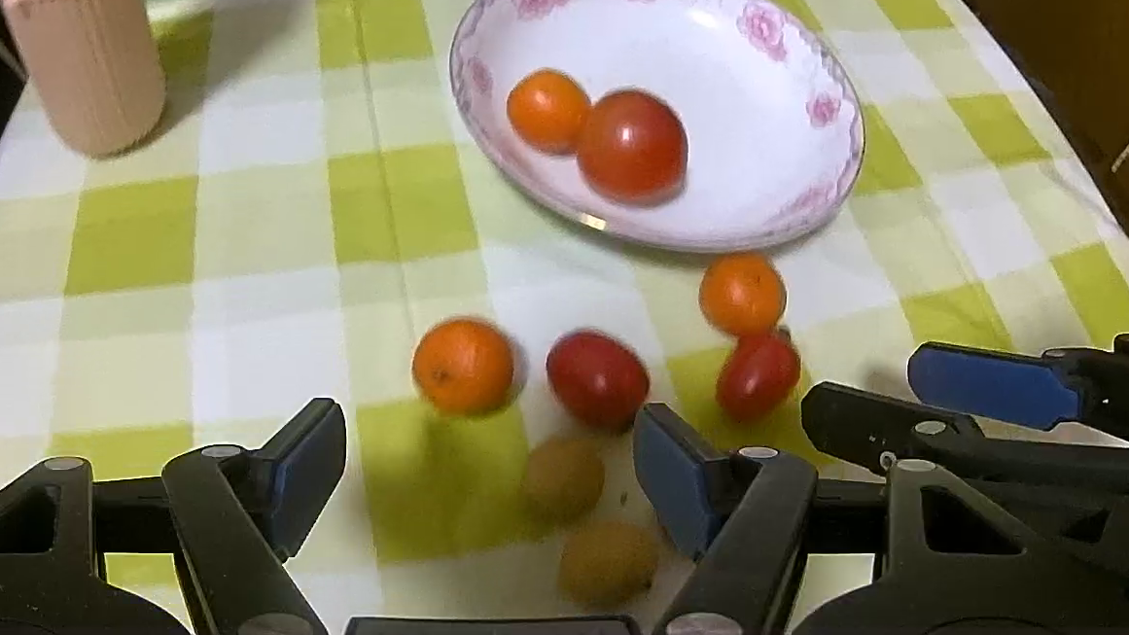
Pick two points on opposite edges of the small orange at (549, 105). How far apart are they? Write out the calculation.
Actual size ≈ 3.2 cm
Opposite edges: (530, 146), (564, 74)
Apparent size = √((564 − 530)² + (146 − 74)²) = 80 px
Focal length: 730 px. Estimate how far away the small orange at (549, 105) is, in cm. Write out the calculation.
Depth = focal length × actual size ÷ apparent size = 730 × 3.2 ÷ 80 = 29.2 cm
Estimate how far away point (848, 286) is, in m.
0.282
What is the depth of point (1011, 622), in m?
0.051
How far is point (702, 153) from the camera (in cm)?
31.2
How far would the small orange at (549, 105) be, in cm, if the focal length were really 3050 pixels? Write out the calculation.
Depth = focal length × actual size ÷ apparent size = 3050 × 3.2 ÷ 80 = 122.0 cm
